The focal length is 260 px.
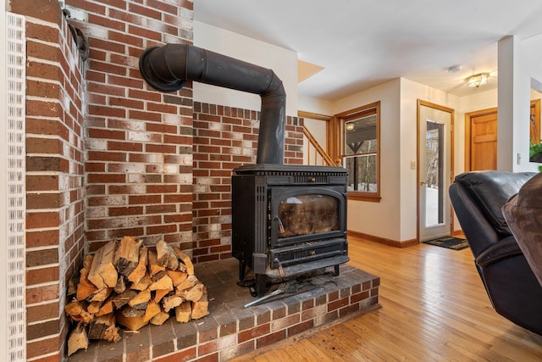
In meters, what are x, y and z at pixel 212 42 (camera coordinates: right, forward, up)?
(-0.51, 2.24, 1.19)

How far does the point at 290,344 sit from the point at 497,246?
45.8 inches

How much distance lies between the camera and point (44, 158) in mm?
928

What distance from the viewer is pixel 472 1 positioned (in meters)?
1.94

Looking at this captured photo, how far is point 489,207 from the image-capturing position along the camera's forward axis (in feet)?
4.31

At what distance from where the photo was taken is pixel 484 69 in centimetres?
312

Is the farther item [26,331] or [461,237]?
[461,237]

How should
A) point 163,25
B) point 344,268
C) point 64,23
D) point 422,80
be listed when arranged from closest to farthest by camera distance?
point 64,23
point 163,25
point 344,268
point 422,80

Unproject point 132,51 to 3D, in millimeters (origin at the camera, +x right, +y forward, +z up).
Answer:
(-832, 1564, 779)

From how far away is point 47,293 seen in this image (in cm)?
94

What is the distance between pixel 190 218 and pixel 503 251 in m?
1.73

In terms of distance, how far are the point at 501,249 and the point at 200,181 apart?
1940mm

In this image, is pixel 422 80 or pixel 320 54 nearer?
pixel 320 54

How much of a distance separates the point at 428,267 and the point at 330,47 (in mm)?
2426

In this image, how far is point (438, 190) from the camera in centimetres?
399

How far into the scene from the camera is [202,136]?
2148mm

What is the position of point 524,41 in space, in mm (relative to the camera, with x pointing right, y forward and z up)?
(2405, 2469, 1325)

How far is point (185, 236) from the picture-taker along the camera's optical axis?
1.72 metres

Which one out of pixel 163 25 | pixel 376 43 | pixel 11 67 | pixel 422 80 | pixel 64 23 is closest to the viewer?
pixel 11 67

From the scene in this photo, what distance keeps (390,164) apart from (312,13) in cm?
230

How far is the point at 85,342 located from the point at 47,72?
1.07 m

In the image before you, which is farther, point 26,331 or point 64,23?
point 64,23

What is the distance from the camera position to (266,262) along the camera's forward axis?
1534 millimetres
